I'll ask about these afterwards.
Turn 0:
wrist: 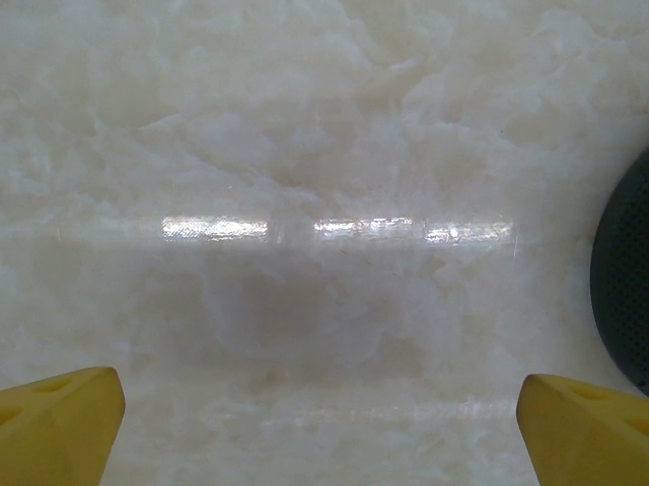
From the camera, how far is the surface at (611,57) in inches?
Approximately 8.6 in
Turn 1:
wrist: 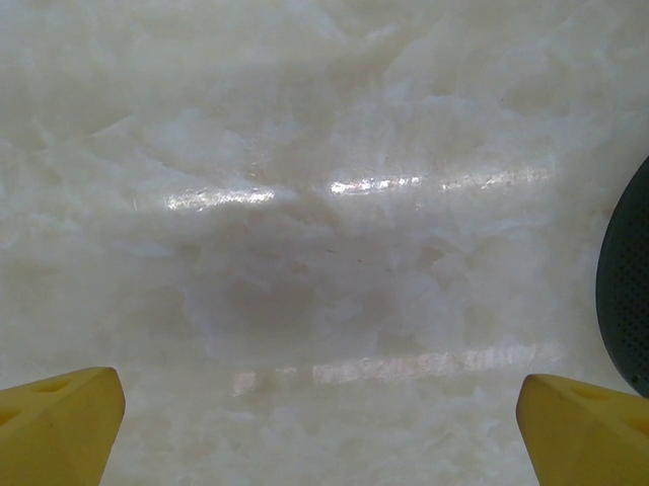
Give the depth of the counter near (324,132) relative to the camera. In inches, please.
Approximately 7.4 in
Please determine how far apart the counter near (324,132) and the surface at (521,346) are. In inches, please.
Approximately 6.1 in
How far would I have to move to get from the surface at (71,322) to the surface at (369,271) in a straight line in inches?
Approximately 6.1 in
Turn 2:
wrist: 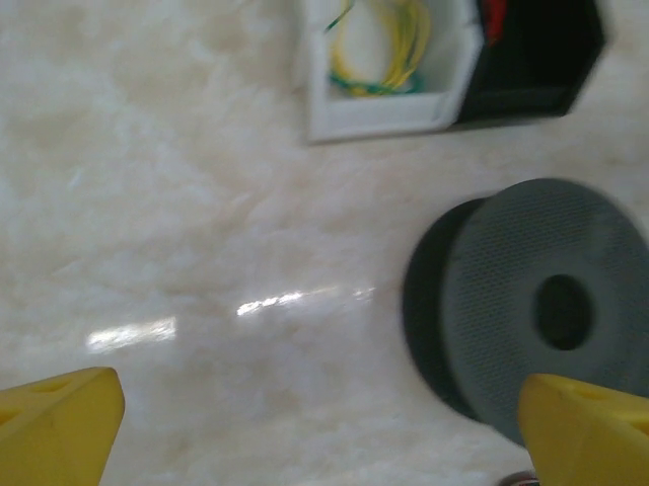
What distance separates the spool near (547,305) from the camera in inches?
Approximately 12.9 in
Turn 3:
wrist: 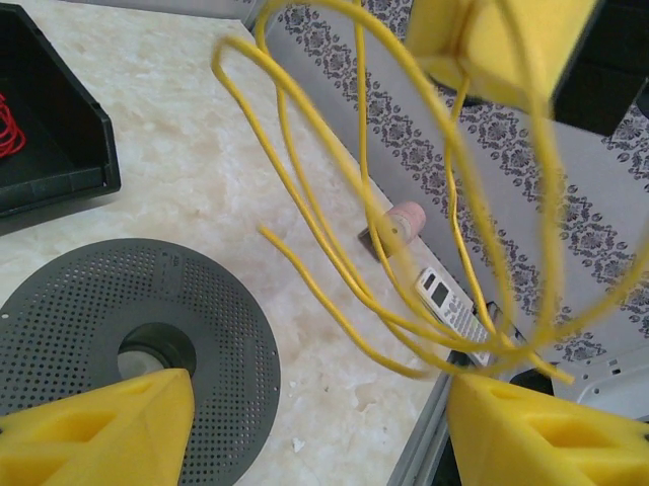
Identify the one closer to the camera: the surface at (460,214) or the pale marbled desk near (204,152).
The pale marbled desk near (204,152)
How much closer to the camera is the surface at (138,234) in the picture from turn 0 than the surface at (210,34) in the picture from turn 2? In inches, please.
4.2 in
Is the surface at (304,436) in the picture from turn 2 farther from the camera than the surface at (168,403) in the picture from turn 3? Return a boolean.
True
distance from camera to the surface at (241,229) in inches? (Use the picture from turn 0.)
Approximately 8.4 in
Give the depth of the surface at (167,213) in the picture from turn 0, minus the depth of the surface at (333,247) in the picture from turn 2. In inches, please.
-4.4 in
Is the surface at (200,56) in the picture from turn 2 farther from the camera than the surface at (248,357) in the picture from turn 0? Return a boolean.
True
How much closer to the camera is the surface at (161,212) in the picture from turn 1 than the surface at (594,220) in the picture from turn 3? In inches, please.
17.5 in
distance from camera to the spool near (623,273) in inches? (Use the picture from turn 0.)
Approximately 8.4 in
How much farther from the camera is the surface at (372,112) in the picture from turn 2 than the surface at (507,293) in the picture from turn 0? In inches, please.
2.8 in
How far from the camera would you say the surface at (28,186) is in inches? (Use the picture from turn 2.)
Approximately 10.9 in
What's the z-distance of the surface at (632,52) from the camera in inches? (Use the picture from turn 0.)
Approximately 8.6 in
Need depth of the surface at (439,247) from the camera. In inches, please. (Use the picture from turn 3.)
Approximately 31.2 in
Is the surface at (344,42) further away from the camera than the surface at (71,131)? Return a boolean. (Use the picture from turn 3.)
True
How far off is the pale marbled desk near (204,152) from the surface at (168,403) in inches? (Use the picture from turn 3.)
Approximately 18.8 in
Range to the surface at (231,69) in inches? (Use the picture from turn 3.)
Approximately 26.2 in
